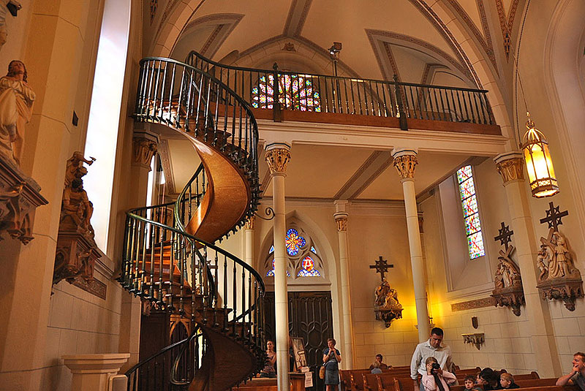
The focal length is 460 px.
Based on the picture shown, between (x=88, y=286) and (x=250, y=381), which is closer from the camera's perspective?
(x=88, y=286)

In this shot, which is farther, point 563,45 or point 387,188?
point 387,188

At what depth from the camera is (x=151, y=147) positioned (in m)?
7.86

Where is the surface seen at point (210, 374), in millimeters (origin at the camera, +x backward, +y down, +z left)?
(-6770, 2618, 1192)

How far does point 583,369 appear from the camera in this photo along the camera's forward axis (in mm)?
5184

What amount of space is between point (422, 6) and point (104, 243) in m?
8.36

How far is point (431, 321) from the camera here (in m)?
12.5

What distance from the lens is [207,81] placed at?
7078mm

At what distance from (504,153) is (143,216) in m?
7.10

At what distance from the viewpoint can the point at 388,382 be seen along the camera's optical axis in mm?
6719

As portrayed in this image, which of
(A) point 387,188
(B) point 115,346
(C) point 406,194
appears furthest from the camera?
(A) point 387,188

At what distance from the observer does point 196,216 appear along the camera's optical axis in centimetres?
769

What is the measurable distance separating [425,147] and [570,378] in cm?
515

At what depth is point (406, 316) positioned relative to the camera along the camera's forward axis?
496 inches

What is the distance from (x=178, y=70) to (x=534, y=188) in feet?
27.1

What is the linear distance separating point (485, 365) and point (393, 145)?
558cm

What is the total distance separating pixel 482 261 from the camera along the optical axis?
10.9 meters

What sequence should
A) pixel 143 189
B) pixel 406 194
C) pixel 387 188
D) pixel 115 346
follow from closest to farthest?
pixel 115 346 < pixel 143 189 < pixel 406 194 < pixel 387 188

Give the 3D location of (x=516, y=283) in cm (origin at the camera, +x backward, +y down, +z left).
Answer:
(-927, 176, -448)

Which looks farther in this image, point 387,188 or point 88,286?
point 387,188

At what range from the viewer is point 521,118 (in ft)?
31.2

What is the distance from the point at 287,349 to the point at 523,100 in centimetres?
684

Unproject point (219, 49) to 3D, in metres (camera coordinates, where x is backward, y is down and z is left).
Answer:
(-11.72, -3.70, 1.86)
